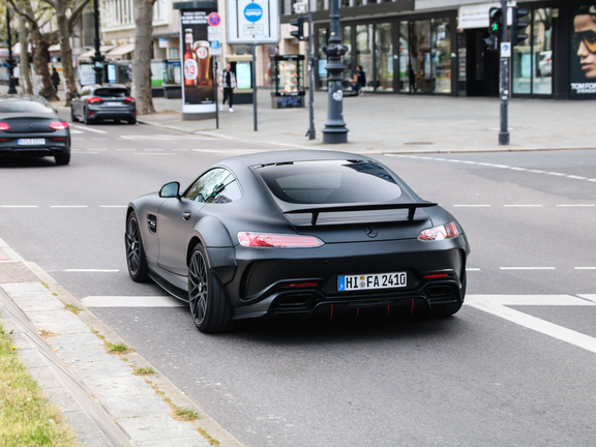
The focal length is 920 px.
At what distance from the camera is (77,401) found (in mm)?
4205

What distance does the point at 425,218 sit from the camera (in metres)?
6.34

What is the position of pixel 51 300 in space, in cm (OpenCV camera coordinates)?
(-190, 59, 705)

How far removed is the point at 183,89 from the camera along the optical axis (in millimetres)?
36223

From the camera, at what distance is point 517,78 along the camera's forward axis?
39820 millimetres

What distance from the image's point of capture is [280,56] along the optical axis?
131ft

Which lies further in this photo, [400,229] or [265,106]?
[265,106]

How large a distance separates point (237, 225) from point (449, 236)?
57.7 inches

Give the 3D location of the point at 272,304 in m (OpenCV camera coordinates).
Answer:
(-0.17, 0.53, 6.03)

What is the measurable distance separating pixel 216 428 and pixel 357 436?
689mm

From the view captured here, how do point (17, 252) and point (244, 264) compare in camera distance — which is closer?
point (244, 264)

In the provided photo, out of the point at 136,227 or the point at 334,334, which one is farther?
the point at 136,227

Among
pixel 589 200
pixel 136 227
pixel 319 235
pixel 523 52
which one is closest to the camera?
pixel 319 235

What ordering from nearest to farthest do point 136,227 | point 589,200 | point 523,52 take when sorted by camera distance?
point 136,227, point 589,200, point 523,52

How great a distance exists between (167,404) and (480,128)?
23.7 metres

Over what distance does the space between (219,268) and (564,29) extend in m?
33.7

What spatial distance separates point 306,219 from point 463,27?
36852mm

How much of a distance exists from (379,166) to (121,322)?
229 cm

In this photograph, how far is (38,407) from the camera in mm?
4078

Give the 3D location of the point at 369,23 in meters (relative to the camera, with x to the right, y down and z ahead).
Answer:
(3.89, -10.82, 49.65)

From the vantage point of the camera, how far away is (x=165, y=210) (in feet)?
24.8

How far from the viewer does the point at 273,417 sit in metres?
4.79

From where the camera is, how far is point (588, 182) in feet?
50.6
